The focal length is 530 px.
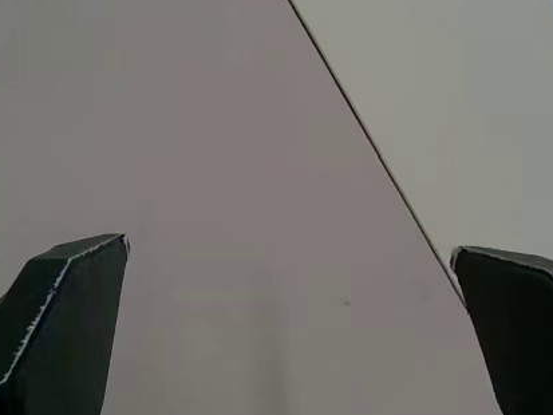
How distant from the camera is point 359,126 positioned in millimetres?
304

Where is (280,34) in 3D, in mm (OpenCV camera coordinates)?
(2, -96, 295)

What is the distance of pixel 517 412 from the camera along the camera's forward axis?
0.080 m

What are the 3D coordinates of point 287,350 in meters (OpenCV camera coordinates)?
(0.004, 0.057, 0.210)

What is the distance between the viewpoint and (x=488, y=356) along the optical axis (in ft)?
0.297

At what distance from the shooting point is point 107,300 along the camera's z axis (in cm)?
9.0

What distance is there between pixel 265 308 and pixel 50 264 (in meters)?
0.145

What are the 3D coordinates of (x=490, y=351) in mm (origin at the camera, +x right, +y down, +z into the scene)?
(36, 24, 89)

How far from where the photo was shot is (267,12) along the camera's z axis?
0.294 m

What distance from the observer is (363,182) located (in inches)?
11.22

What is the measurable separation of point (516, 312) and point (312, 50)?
249 millimetres

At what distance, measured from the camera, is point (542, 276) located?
0.241 feet

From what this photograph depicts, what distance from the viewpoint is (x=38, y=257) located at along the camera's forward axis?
0.075 m

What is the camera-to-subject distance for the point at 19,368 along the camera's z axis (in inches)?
2.25
